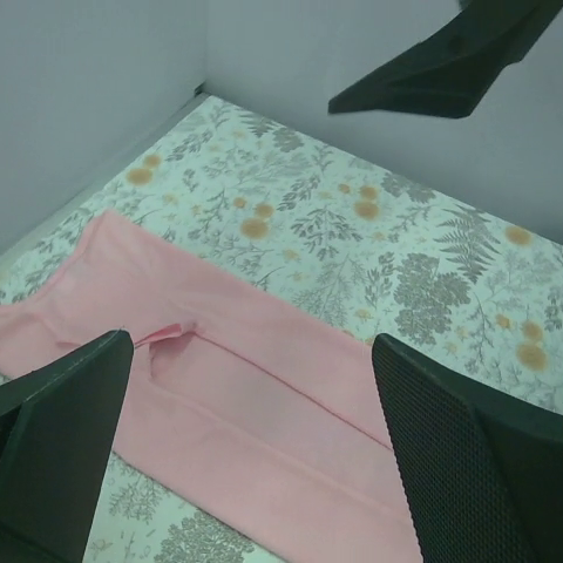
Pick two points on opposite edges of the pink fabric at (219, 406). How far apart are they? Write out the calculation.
Actual size ≈ 25.6 cm
Edge pixels: (170, 488), (283, 303)
Apparent size = √((283 - 170)² + (488 - 303)²) = 217 px
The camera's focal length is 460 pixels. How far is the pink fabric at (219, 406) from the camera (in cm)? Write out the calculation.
Depth = focal length × actual size / apparent size = 460 × 25.6 / 217 = 54.3 cm
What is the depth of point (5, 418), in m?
0.078
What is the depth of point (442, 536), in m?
0.093
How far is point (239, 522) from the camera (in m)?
0.446
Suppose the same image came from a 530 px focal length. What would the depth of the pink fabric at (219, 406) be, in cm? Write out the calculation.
Depth = focal length × actual size / apparent size = 530 × 25.6 / 217 = 62.5 cm
